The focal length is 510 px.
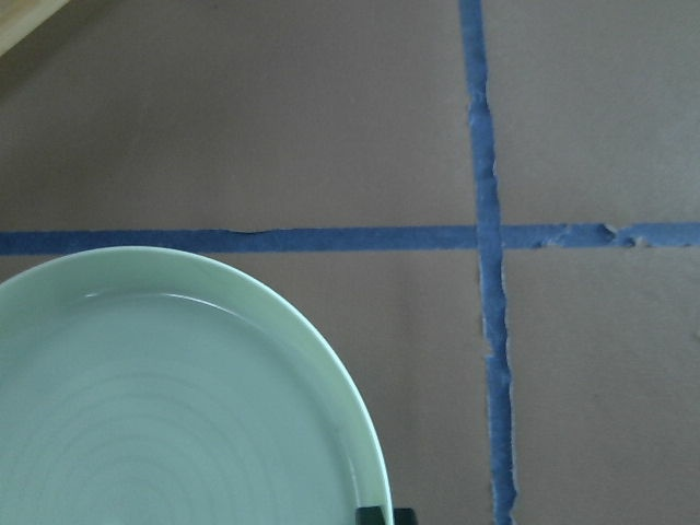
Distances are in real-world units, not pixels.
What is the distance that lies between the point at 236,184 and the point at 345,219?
4.7cm

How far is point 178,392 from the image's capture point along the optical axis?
184 millimetres

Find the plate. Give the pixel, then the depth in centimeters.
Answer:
(165,404), 18.4 centimeters

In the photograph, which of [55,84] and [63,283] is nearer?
[63,283]

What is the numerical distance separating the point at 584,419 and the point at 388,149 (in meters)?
0.13

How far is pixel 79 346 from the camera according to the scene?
187 mm

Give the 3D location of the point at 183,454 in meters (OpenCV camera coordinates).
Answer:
(-0.060, 0.068, 0.182)

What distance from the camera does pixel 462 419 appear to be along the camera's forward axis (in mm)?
189

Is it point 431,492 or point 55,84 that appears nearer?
point 431,492

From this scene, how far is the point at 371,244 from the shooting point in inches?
7.98

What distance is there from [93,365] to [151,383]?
0.02 m

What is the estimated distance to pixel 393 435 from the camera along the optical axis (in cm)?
18.8

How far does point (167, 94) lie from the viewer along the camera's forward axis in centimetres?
21.7

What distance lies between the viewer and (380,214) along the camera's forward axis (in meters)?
0.20

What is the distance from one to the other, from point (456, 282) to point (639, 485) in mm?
98

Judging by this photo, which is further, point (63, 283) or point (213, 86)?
point (213, 86)

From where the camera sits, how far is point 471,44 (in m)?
0.22

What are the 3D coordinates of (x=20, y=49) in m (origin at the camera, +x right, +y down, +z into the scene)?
(-0.145, -0.095, 0.222)
